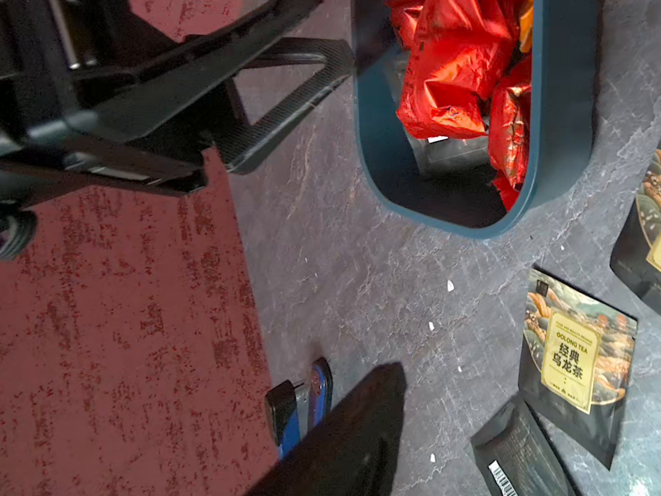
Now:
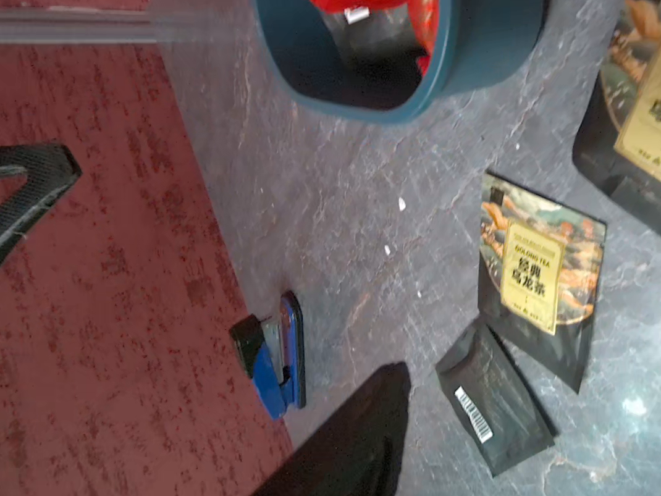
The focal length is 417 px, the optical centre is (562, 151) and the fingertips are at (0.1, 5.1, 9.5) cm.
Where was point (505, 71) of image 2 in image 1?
[560, 192]
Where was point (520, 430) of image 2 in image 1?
out of view
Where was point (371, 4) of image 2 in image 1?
[457, 135]
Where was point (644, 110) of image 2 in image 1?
out of view
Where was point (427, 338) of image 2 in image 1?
[464, 411]
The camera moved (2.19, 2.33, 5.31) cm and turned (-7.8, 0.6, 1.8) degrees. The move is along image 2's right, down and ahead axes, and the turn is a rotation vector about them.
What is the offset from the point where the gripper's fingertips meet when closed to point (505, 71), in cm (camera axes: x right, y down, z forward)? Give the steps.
Same point in image 1: (560, 192)
Lens distortion: small, but non-square pixels can throw off triangulation
Estimated depth: about 18.5 cm
Right of the camera: about -2.5 cm
Down from the camera: about -3.3 cm
From the fingertips = (right, down, depth) - fingertips = (-2.5, -3.3, 18.5) - (0.1, 5.1, 9.5) = (-2.6, -8.4, 9.0) cm
Would the fingertips close on that exact spot? no
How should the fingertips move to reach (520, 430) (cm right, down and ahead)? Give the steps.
Same point in image 1: out of view, so can't triangulate
Estimated depth: about 25.6 cm
Right of the camera: about -2.5 cm
Down from the camera: about 16.0 cm
From the fingertips = (right, down, depth) - fingertips = (-2.5, 16.0, 25.6) - (0.1, 5.1, 9.5) = (-2.6, 10.9, 16.1) cm
Would the fingertips close on that exact spot? no
